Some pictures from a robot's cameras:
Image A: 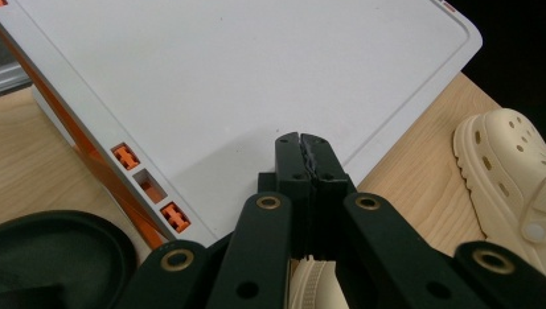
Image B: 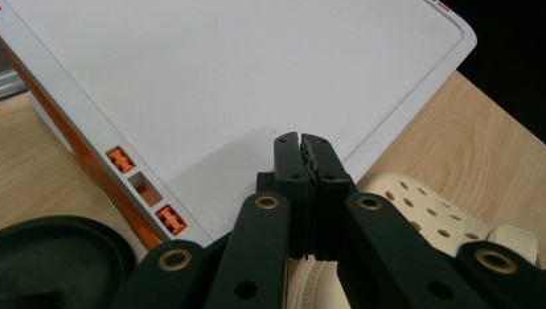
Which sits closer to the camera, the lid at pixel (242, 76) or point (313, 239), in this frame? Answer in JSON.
{"value": "point (313, 239)"}
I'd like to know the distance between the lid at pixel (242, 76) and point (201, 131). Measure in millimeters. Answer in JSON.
{"value_mm": 36}
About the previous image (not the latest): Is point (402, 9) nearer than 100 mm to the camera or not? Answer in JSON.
{"value": false}
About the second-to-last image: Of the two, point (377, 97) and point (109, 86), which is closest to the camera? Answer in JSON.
{"value": "point (109, 86)"}
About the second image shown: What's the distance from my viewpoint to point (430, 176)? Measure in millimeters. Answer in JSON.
{"value_mm": 363}
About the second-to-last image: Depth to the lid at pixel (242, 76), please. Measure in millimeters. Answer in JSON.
{"value_mm": 129}
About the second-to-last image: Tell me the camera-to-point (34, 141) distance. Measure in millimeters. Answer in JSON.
{"value_mm": 254}
